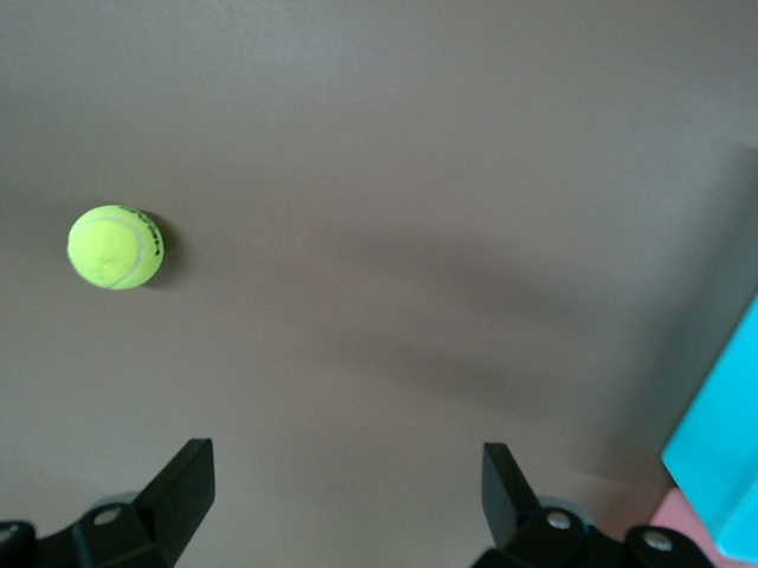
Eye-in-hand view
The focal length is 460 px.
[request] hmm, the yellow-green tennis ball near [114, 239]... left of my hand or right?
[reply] left
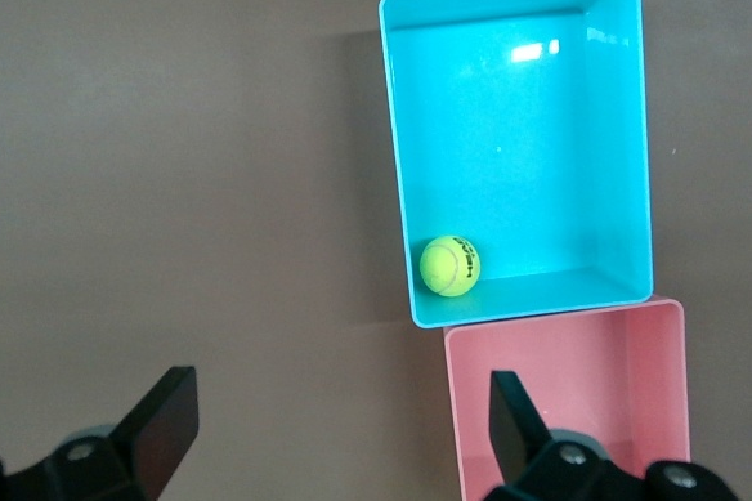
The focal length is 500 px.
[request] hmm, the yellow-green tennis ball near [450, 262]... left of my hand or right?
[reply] right
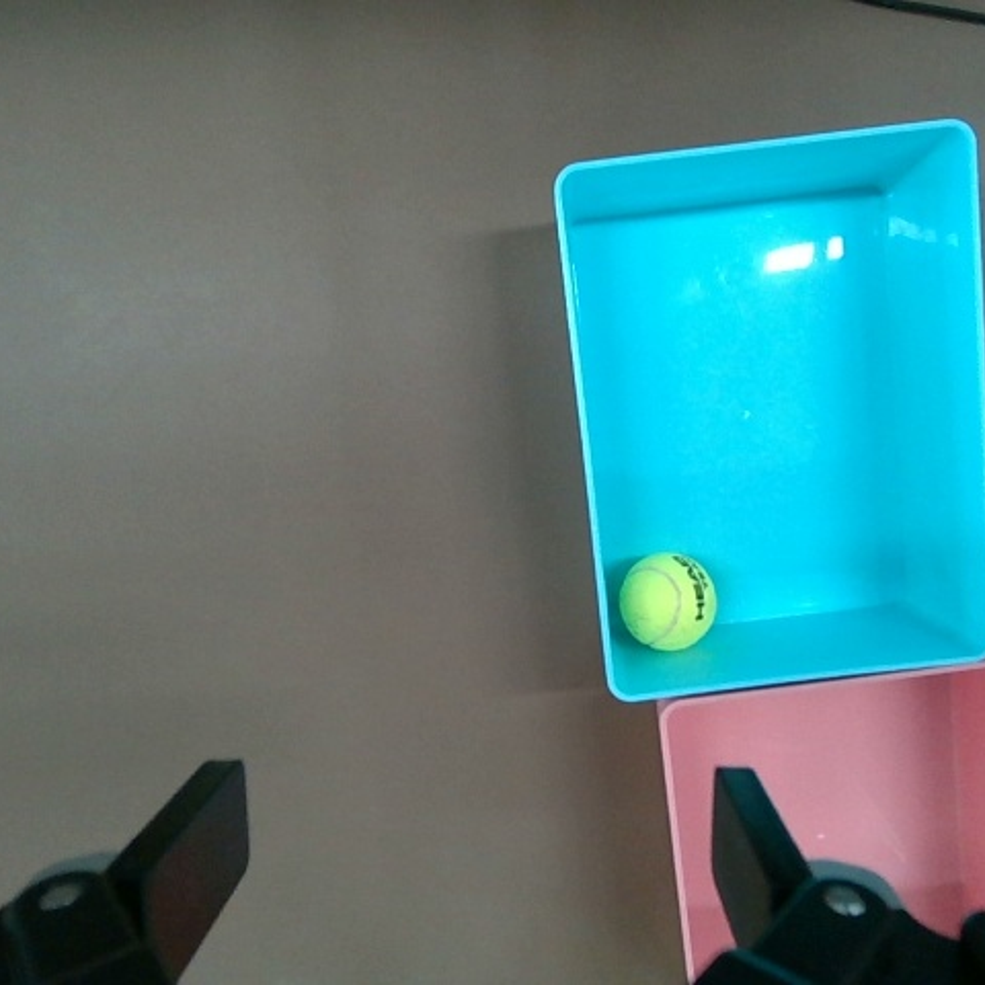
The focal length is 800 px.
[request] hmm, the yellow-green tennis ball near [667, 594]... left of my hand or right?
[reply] right
